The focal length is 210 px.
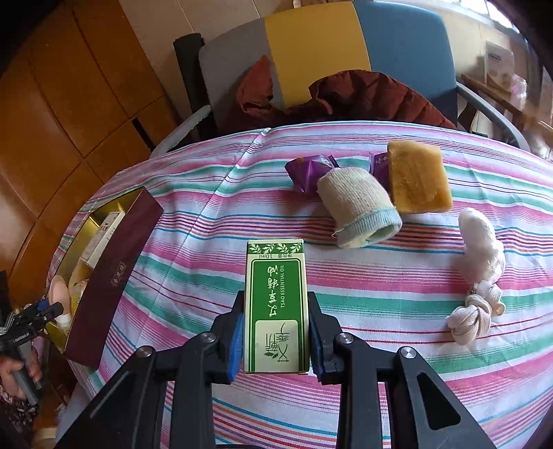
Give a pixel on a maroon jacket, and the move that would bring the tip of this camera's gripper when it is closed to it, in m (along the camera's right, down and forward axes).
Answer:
(362, 96), offset (0.205, -0.377, 0.253)

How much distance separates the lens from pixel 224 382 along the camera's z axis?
0.208 feet

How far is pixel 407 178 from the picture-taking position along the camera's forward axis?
0.149 meters

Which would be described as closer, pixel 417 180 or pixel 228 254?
pixel 417 180

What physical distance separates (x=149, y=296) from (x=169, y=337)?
6.2 centimetres

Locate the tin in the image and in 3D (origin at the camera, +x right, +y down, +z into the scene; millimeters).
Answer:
(114, 276), at (-205, 45, 211)

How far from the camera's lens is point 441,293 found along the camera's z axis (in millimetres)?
125

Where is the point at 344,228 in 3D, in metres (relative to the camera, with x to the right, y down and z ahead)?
(0.053, -0.010, 0.156)

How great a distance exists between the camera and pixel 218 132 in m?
0.966

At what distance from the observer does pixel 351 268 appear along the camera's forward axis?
0.535 ft

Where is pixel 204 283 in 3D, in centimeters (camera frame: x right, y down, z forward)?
(-6.7, 4.0, 19.2)

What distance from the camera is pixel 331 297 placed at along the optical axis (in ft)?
0.502

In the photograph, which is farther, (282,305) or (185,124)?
(185,124)

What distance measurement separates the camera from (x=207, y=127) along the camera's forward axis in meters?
0.963

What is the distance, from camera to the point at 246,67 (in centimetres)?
67.8

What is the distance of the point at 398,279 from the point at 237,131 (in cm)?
67.3

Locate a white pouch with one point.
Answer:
[480, 244]

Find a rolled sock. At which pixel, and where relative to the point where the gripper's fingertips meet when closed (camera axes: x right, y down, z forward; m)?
(358,211), offset (0.062, -0.059, 0.021)

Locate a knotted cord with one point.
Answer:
(469, 318)

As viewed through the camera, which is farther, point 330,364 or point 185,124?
point 185,124

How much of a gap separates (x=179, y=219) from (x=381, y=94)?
1.610 ft

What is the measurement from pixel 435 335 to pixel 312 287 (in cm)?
10.6

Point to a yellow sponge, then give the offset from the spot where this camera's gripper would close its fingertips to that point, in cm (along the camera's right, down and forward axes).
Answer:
(418, 180), offset (12.0, -8.8, 1.5)
